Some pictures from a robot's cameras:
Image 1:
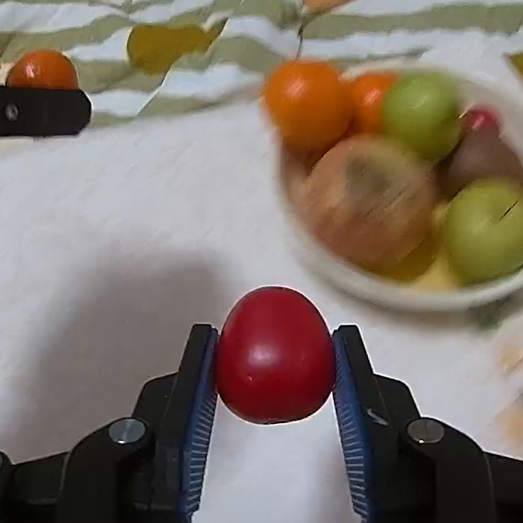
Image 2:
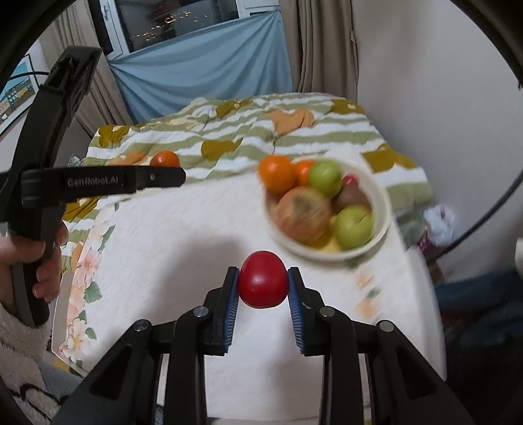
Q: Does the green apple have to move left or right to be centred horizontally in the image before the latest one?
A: left
